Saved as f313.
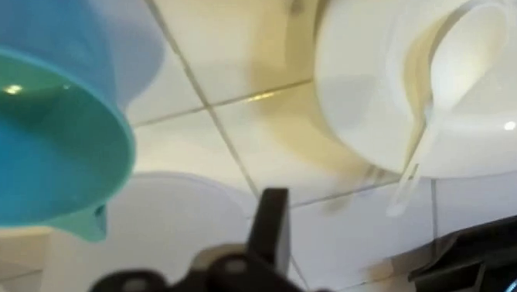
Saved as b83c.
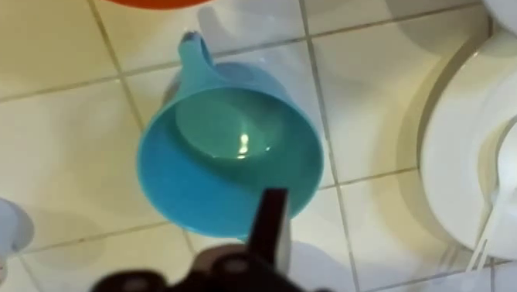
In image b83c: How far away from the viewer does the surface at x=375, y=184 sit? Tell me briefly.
Approximately 0.391m.

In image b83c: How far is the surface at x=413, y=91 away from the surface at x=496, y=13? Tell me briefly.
Estimated: 0.088m.

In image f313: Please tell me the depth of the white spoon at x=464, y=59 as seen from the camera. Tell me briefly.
Depth: 0.262m.

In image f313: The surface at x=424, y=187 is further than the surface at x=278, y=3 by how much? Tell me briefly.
0.131m behind.

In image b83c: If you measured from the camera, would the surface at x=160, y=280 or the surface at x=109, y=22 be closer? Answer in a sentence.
The surface at x=160, y=280 sits closer.

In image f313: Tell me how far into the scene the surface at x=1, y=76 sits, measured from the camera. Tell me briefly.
Close to 0.250m.

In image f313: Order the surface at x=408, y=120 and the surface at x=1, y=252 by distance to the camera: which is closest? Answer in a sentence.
Pretty sure it's the surface at x=408, y=120.

